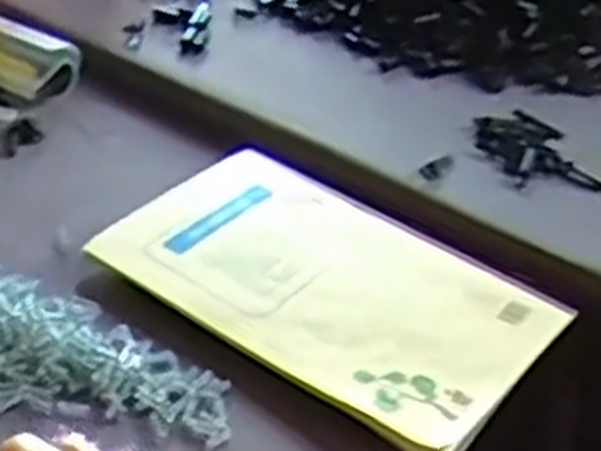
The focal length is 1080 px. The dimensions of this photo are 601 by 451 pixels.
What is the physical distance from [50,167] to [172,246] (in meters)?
0.118

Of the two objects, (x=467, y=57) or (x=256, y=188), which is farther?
(x=467, y=57)

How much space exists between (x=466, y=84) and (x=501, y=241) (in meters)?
0.175

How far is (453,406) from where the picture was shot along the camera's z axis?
484 mm

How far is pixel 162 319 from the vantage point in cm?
51.5

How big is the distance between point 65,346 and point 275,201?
16.5 cm

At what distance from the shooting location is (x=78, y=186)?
608mm

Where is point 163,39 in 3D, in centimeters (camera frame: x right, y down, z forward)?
(-9.4, -12.8, 73.9)

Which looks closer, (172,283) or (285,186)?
(172,283)

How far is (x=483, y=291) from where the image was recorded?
22.17 inches

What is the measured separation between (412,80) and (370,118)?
0.192 ft

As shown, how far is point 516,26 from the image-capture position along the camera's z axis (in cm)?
79.3

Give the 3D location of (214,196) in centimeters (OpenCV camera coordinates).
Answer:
(-4.8, -1.6, 59.7)

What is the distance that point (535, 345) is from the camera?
20.60 inches

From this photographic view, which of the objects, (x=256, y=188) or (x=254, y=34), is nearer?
(x=256, y=188)

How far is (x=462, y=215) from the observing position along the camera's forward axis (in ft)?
2.001

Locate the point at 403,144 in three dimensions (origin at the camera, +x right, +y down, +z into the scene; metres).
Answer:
(0.063, -0.050, 0.680)

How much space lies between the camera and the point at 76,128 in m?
0.670

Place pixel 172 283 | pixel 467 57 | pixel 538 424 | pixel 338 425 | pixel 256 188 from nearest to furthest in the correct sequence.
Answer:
pixel 338 425 < pixel 172 283 < pixel 256 188 < pixel 538 424 < pixel 467 57

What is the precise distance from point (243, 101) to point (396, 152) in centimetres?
10.3

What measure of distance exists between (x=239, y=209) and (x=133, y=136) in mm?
124

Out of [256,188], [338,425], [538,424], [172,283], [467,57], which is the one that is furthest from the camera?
[467,57]

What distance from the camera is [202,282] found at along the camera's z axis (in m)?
0.533
